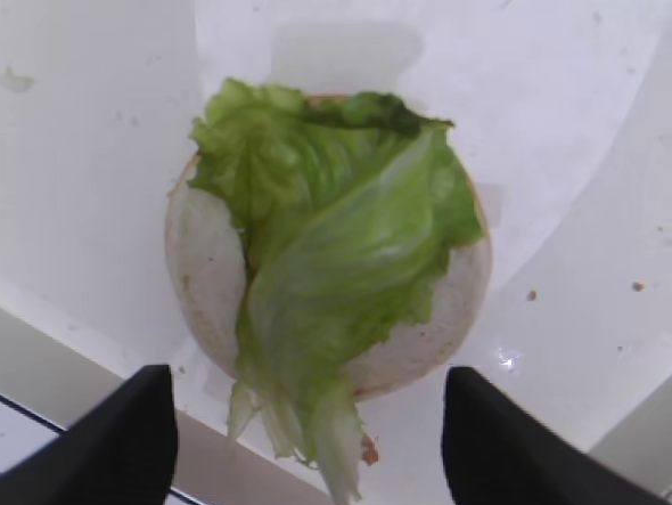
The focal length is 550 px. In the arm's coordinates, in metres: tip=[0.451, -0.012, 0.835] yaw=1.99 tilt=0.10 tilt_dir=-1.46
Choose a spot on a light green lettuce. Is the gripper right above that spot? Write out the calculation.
Light green lettuce: at (330, 263)
Where the gripper would land: (318, 354)
Gap right in the image ≈ 0.002 m
Gap up in the image ≈ 0.025 m
Image right, in the arm's axes = (cos(yaw), sin(yaw)) = (cos(1.99), sin(1.99)) = (-0.407, 0.913)
Image up, in the arm's axes = (-sin(yaw), cos(yaw)) = (-0.913, -0.407)
Move = gap right * image right + gap up * image up = 0.002 * (-0.407, 0.913) + 0.025 * (-0.913, -0.407) = (-0.024, -0.008) m
New position = tip + move = (0.451, -0.012) + (-0.024, -0.008) = (0.427, -0.020) m
Length of the move = sqrt((-0.024)^2 + (-0.008)^2) = 0.025 m
Lined up (within 0.02 m)? 0.025 >= 0.02, so no
